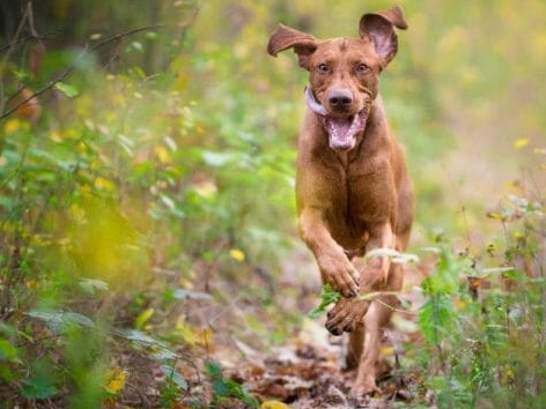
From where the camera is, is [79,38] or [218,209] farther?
[79,38]

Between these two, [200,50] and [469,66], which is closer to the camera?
[200,50]

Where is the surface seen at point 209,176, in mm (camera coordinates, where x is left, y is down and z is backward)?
(561, -253, -8111)

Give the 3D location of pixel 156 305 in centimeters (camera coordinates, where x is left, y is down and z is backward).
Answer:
(81, 70, -633)

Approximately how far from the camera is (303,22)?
13.1m

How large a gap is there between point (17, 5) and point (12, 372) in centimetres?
543

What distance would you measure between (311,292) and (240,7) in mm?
4700

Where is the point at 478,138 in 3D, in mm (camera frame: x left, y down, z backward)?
(-4860, -1577, -21081)

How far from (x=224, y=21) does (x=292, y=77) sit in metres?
1.17

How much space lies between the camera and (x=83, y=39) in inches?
348

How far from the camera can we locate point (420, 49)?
60.5ft

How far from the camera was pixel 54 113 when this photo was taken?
8317 mm

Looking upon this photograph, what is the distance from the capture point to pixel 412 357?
562 centimetres

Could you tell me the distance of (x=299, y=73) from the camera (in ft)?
39.1

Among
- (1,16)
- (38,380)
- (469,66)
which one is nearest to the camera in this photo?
(38,380)

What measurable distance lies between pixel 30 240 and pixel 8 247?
0.44 feet

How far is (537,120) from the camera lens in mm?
18380

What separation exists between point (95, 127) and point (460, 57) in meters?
14.2

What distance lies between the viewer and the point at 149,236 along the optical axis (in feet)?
21.7

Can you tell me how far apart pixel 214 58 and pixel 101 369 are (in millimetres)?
4313

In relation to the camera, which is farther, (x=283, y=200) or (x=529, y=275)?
(x=283, y=200)

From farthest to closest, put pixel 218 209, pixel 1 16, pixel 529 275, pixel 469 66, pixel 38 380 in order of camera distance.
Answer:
pixel 469 66
pixel 1 16
pixel 218 209
pixel 529 275
pixel 38 380

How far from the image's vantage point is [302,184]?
588cm
